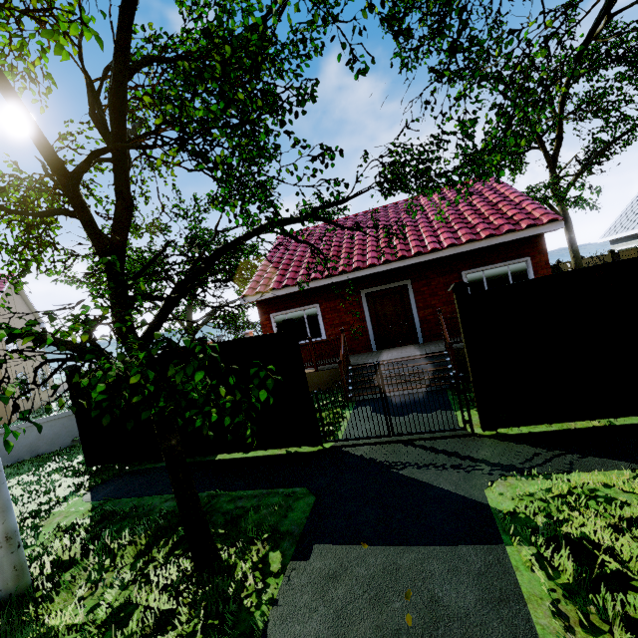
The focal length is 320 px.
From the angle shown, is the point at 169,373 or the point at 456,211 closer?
the point at 169,373

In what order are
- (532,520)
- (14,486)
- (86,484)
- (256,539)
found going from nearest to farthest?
(532,520) < (256,539) < (86,484) < (14,486)

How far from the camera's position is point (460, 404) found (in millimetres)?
5688

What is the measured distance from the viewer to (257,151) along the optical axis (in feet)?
16.2

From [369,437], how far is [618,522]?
362 cm

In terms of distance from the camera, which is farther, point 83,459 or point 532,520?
point 83,459

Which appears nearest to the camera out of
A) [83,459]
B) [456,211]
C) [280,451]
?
[280,451]

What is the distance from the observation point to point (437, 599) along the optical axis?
287 cm

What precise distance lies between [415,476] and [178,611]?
130 inches

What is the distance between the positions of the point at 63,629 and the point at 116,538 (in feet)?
4.58

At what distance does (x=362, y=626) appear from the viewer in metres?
2.79

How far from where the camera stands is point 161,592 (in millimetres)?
3656

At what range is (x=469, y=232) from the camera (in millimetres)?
10125

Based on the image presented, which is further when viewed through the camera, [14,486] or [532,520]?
[14,486]

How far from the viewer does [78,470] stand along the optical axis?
802cm

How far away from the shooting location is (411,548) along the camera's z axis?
346 centimetres

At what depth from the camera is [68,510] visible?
6203 mm

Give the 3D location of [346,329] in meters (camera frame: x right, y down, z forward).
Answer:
(1.01, 0.38, 11.71)

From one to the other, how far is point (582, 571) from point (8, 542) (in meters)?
6.31

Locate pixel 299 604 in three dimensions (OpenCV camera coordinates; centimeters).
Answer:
(-19, 280, 312)

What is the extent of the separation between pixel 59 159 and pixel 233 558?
184 inches

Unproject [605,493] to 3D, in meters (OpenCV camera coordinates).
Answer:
(3.26, 1.99, 3.63)

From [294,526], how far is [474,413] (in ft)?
13.7
